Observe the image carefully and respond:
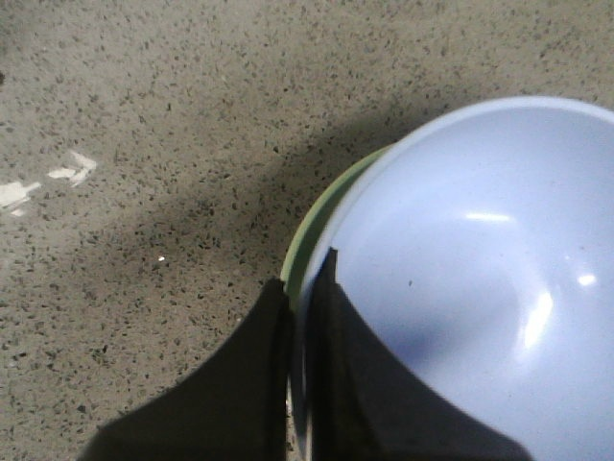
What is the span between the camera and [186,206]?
8.21 inches

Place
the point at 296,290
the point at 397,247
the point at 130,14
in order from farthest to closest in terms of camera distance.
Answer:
the point at 130,14 > the point at 397,247 > the point at 296,290

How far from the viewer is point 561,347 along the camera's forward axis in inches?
6.59

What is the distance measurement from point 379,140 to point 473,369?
106 millimetres

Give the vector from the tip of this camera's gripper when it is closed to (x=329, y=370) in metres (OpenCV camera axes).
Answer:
(0.004, -0.007, -0.040)

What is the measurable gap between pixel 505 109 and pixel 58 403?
0.652 ft

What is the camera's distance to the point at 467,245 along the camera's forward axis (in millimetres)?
165

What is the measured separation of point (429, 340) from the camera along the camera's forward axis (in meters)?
0.16

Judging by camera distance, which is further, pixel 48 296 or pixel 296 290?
pixel 48 296

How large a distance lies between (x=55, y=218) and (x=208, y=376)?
162 millimetres

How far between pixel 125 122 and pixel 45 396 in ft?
0.39

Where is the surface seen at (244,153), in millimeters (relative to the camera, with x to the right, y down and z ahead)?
(-29, -26, 213)

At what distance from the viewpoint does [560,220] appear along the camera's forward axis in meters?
0.16

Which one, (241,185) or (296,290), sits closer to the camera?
(296,290)

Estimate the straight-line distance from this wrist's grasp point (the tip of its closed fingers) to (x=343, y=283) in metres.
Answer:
0.04

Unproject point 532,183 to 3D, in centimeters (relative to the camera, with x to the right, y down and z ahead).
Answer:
(7.5, -0.9, 15.9)

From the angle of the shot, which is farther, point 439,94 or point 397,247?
point 439,94

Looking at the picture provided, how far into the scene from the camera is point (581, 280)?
167 mm

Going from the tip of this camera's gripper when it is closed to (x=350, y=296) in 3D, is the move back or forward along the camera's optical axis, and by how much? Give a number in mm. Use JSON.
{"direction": "forward", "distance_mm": 38}

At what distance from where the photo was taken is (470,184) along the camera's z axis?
6.22 inches

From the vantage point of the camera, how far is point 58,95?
208 mm

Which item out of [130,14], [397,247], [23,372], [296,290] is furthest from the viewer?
[130,14]

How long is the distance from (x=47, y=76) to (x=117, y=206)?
2.56 inches

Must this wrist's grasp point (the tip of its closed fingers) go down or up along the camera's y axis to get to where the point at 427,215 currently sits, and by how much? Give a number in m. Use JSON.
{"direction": "up", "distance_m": 0.031}

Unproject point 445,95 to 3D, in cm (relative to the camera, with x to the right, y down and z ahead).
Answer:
(6.5, -5.5, 22.5)

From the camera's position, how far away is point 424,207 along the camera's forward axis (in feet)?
0.52

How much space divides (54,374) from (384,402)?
17.7 centimetres
